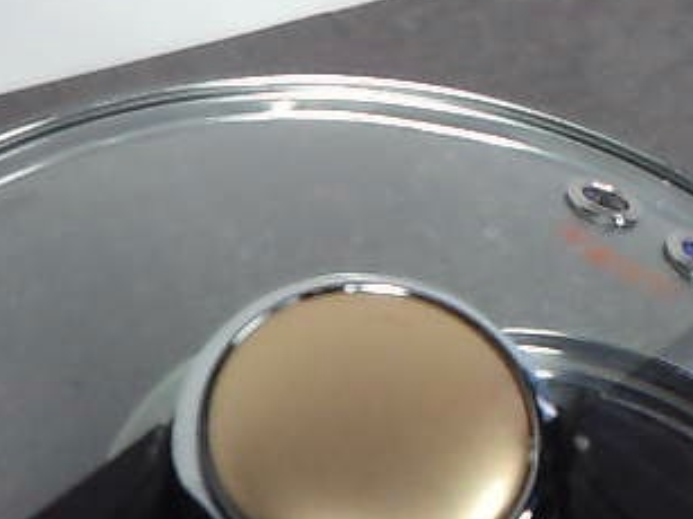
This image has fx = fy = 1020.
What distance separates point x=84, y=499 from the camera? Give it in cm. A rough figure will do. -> That's 11 cm.
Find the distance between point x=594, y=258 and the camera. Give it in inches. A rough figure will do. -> That's 7 in.
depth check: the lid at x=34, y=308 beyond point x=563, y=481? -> Yes
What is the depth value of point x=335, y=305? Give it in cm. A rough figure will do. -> Around 12 cm.
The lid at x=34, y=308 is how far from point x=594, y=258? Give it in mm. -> 100 mm
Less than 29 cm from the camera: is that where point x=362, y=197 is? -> Yes
